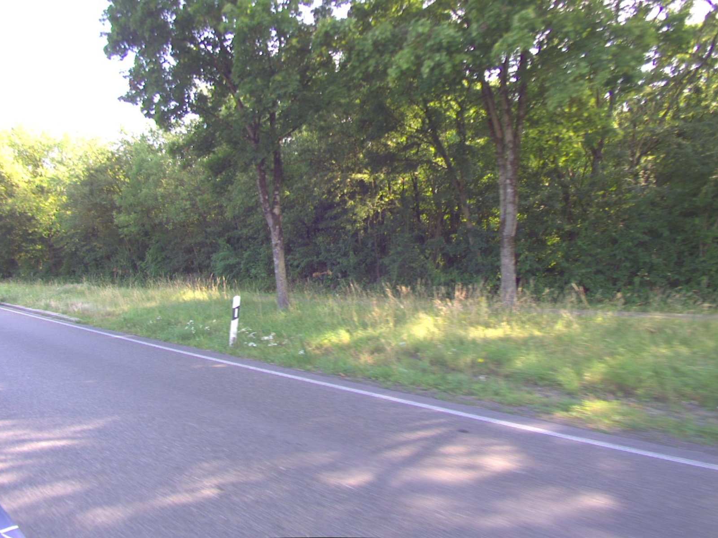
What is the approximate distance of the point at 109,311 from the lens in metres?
14.7

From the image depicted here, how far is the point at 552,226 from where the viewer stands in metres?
17.8

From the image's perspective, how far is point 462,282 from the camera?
59.5ft

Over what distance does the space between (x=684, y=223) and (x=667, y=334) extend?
9.70 metres

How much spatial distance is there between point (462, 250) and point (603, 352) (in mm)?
11777

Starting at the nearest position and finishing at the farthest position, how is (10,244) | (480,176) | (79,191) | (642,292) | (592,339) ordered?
1. (592,339)
2. (642,292)
3. (480,176)
4. (79,191)
5. (10,244)

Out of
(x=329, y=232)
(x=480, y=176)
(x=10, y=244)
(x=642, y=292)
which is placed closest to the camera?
(x=642, y=292)

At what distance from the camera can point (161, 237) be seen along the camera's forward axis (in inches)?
1182

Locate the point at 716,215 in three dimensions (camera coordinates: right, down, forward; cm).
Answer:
(1192, -174, 1585)

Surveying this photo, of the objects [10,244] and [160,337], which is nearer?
[160,337]

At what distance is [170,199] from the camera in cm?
2943

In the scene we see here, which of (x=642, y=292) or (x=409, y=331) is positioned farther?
(x=642, y=292)

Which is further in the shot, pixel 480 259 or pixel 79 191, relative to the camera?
pixel 79 191

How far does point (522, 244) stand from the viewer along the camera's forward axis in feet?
64.5

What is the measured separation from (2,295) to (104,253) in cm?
931

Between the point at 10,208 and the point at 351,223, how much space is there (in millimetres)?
31689

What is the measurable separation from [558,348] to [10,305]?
22.5 meters

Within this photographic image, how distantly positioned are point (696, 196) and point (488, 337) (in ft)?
40.4

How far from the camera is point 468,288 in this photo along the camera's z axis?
58.7ft

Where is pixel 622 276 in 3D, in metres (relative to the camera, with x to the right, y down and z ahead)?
(9.21, 0.25, 16.42)

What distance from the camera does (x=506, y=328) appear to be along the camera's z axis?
981 cm

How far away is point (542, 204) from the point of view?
17738mm

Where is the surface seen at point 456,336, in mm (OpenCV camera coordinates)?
(1702, 1155, 8029)
